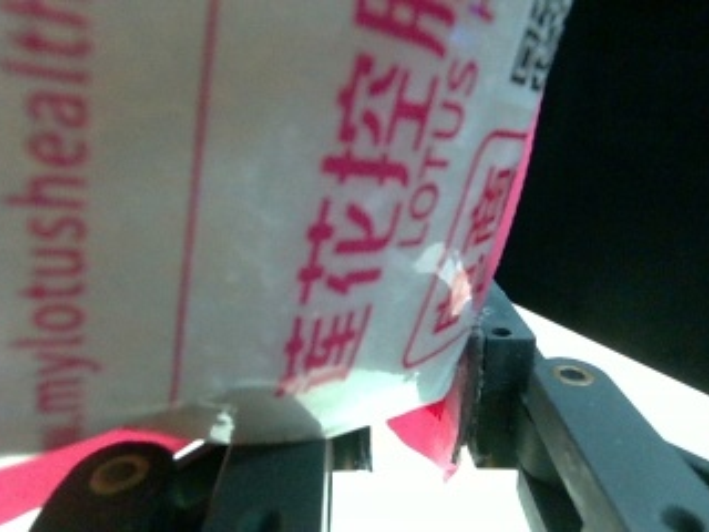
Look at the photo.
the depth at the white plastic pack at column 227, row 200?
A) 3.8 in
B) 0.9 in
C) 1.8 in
C)
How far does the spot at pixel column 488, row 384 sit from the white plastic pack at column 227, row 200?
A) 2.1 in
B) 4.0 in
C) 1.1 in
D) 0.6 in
A)
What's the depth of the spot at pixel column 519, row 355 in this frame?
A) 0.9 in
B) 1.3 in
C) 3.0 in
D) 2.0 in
C)
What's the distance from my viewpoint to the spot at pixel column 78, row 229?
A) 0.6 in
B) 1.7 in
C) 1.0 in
B)
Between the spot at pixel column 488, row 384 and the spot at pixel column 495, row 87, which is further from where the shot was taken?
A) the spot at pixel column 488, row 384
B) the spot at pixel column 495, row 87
A)
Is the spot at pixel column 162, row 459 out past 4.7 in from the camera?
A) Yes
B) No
B)
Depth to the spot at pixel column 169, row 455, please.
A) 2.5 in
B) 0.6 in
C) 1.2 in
A)
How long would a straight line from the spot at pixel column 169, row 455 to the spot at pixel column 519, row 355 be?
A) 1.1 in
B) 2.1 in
B)
